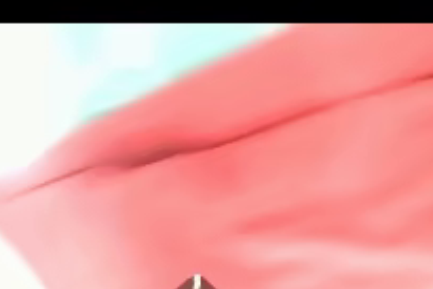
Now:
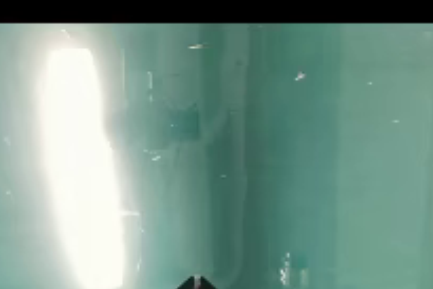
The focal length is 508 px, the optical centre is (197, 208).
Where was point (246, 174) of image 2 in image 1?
out of view
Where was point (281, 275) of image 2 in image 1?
out of view
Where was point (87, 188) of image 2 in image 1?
out of view
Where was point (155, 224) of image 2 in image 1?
out of view
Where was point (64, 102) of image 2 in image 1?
out of view
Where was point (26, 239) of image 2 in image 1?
out of view
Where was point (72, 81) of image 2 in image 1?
out of view
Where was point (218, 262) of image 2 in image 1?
out of view
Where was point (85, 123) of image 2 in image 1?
out of view
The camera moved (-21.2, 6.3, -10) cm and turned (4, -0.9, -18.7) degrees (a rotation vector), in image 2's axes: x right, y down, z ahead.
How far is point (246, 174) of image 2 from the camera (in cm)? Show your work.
Same point in image 1: out of view, so can't triangulate
Depth ≈ 34.2 cm
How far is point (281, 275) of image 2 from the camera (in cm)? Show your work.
Same point in image 1: out of view, so can't triangulate
Depth ≈ 37.0 cm
